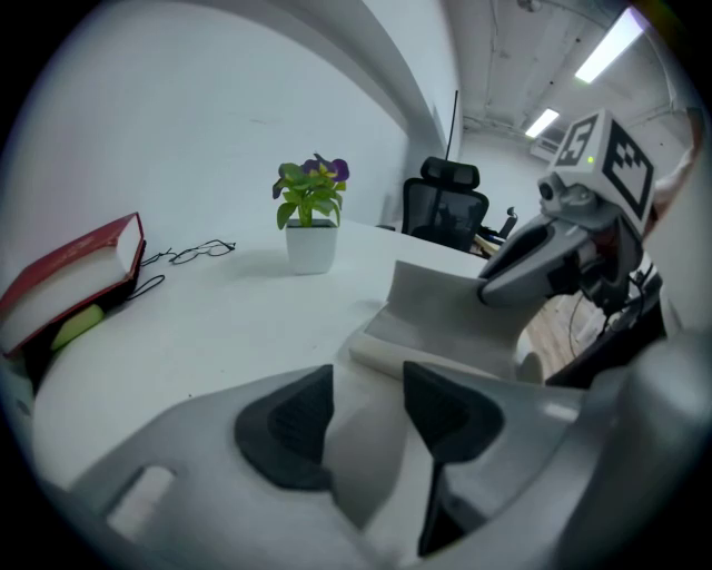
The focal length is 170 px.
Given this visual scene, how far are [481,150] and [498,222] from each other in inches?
52.62

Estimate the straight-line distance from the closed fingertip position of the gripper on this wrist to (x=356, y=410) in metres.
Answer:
0.034

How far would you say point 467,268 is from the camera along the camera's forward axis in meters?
0.325

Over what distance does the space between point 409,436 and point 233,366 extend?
131 mm

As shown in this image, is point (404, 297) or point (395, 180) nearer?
point (404, 297)

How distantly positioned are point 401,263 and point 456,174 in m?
0.948

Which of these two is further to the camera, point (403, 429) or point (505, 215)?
point (505, 215)

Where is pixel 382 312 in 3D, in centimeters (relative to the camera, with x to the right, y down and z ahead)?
(2.3, 2.9, 17.0)

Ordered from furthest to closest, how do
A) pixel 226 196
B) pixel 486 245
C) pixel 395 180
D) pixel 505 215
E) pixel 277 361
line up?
pixel 505 215 → pixel 395 180 → pixel 486 245 → pixel 226 196 → pixel 277 361

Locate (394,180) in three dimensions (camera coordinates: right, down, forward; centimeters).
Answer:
(21.6, -64.7, 94.3)

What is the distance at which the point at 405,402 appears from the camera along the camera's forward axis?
0.309ft

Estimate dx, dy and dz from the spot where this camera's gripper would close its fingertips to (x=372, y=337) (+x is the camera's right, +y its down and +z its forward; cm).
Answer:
(0.1, -1.4, 1.0)

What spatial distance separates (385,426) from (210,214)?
46.8 centimetres

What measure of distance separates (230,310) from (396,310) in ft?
0.578

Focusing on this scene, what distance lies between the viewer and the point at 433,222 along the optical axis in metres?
0.895

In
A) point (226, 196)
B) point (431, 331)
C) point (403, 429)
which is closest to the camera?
point (403, 429)

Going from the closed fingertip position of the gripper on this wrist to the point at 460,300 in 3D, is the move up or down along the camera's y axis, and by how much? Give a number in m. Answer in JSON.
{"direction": "up", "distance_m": 0.038}

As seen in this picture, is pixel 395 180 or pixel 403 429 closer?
pixel 403 429

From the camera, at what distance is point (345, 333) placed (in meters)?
0.147

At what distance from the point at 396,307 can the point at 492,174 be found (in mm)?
3648

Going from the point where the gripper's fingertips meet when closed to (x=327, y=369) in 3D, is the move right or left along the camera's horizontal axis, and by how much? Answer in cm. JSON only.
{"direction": "left", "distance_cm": 2.9}

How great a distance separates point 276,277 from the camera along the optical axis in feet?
0.701

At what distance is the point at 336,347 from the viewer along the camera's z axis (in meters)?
0.132

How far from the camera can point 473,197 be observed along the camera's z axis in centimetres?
74.8

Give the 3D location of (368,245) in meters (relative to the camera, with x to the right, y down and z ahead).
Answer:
(0.020, -0.086, 0.365)

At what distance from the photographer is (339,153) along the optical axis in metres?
0.523

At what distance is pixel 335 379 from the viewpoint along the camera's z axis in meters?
0.108
